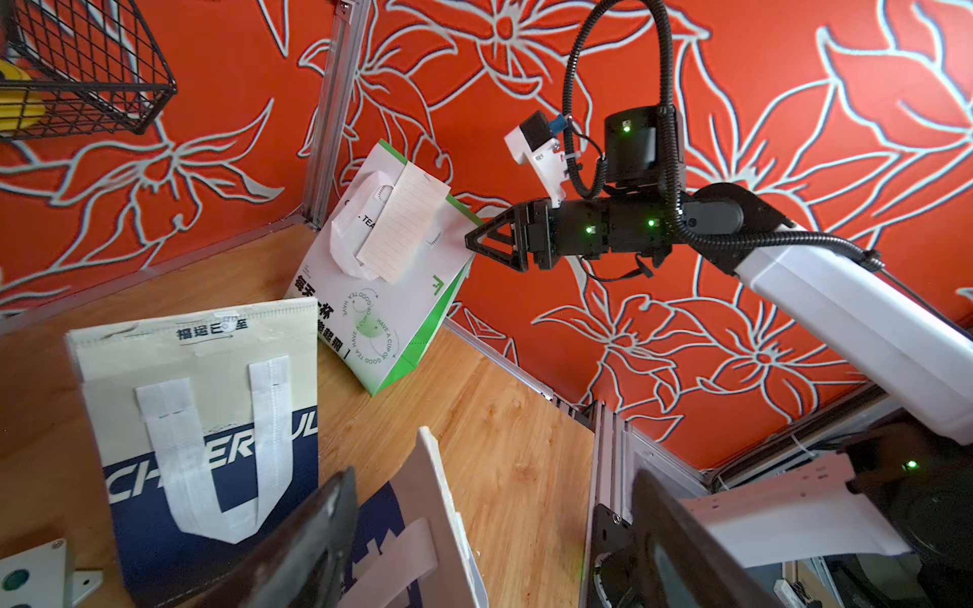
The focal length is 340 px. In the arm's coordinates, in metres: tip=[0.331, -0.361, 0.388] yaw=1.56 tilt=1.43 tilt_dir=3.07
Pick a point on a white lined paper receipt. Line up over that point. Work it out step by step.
White lined paper receipt: pixel (403, 227)
Spot straight below the gripper: below the picture
Gap right in the picture ≈ -0.063 m
Gap up in the picture ≈ 0.361 m
Picture right, in the arm's axes = (cos(yaw), sin(yaw)) = (cos(1.56), sin(1.56)) = (0.011, 1.000)
Picture up, in the arm's axes = (-sin(yaw), cos(yaw)) = (-1.000, 0.011)
Move = gap right · picture right + gap up · picture up = -0.063 · (0.011, 1.000) + 0.361 · (-1.000, 0.011) = (-0.362, -0.059) m
Target = tip + move = (0.331, -0.361) + (-0.362, -0.059) = (-0.031, -0.420) m
Distance to move = √((-0.362)² + (-0.059)²) = 0.367 m
Lined up to begin with (within 0.02 m)? 0.367 ≥ 0.02, so no
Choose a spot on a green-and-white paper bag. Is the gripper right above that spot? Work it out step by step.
Green-and-white paper bag: pixel (406, 311)
Spot straight below the gripper: below the picture
Gap right in the picture ≈ -0.024 m
Gap up in the picture ≈ 0.304 m
Picture right, in the arm's axes = (cos(yaw), sin(yaw)) = (cos(1.56), sin(1.56)) = (0.011, 1.000)
Picture up, in the arm's axes = (-sin(yaw), cos(yaw)) = (-1.000, 0.011)
Move = gap right · picture right + gap up · picture up = -0.024 · (0.011, 1.000) + 0.304 · (-1.000, 0.011) = (-0.304, -0.021) m
Target = tip + move = (0.331, -0.361) + (-0.304, -0.021) = (0.027, -0.382) m
Distance to move = √((-0.304)² + (-0.021)²) = 0.305 m
Lined up (within 0.02 m)? 0.305 ≥ 0.02, so no
